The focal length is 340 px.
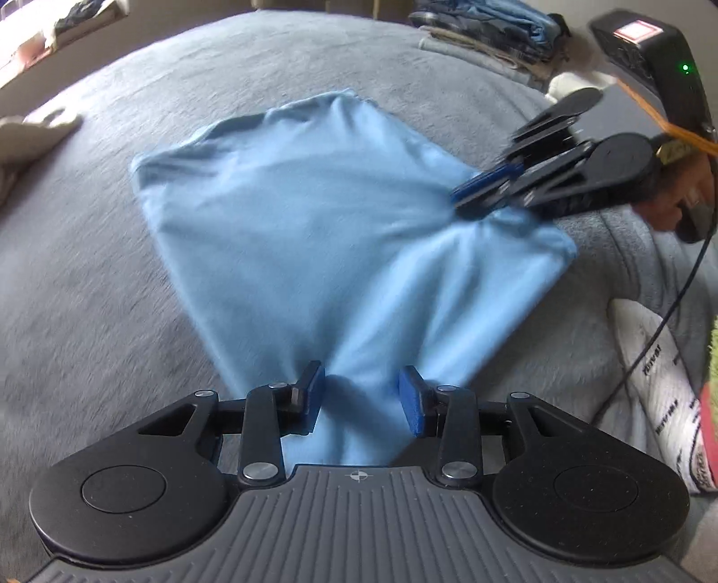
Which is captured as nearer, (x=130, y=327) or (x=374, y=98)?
(x=130, y=327)

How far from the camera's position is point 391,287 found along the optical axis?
7.39 inches

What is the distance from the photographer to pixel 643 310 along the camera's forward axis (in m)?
0.23

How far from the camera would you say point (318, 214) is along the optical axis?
0.21 meters

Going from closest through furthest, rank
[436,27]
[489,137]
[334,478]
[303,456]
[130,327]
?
[334,478]
[303,456]
[130,327]
[489,137]
[436,27]

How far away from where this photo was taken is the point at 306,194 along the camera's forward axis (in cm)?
22.4

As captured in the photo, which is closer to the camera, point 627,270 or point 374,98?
point 627,270

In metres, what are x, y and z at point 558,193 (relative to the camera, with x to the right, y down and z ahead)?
(0.103, -0.053, 0.146)

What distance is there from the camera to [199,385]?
15.6 cm

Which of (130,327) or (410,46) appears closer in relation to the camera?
(130,327)

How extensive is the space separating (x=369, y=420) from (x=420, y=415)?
0.181 feet

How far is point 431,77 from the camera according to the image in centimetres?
39.6

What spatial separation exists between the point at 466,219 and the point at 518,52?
1.400 feet

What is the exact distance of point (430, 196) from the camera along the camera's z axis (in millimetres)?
233

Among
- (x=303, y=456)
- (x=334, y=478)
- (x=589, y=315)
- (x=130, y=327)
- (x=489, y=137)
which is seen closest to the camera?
(x=334, y=478)

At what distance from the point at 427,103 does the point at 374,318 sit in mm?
302

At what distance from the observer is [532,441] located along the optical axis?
6.5cm

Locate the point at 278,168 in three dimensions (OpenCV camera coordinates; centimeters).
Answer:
(-6.2, -9.7, 23.6)

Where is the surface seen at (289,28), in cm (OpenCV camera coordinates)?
(-16.7, -62.6, 58.6)

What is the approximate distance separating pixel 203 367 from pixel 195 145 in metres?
0.20

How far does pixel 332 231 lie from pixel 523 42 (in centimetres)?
48.7

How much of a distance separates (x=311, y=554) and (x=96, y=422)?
0.565ft

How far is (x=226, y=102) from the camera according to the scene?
1.071ft
